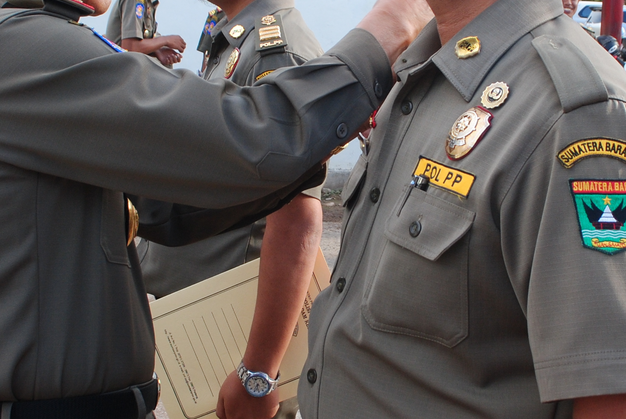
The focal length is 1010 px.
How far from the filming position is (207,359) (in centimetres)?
257

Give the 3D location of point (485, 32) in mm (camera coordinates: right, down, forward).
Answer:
(275, -281, 1582)

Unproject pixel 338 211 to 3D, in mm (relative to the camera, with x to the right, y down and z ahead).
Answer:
(211, 9, 8183)

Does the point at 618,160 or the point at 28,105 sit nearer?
the point at 618,160

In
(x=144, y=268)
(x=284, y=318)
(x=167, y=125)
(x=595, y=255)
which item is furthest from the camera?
(x=144, y=268)

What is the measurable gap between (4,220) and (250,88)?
47 centimetres

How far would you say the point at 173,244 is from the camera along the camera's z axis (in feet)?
6.91

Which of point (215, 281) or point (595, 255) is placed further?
point (215, 281)

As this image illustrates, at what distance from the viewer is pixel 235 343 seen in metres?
2.59

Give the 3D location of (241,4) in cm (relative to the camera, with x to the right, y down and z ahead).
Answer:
(-22, -64, 312)

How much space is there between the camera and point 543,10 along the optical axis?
5.21 feet

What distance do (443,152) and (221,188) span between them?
38 centimetres

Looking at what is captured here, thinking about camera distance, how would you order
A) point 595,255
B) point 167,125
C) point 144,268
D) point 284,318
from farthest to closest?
point 144,268
point 284,318
point 167,125
point 595,255

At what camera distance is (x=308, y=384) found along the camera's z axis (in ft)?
5.39

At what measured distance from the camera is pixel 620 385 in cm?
127

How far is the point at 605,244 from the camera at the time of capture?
4.27ft

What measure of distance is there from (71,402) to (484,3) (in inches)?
38.9

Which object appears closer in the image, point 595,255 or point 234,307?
point 595,255

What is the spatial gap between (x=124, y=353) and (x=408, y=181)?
0.64 meters

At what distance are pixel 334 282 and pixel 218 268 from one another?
1.23m

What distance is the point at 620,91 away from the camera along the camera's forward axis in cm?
140

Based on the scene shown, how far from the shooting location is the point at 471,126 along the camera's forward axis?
1.49 meters

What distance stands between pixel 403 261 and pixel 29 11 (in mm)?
786
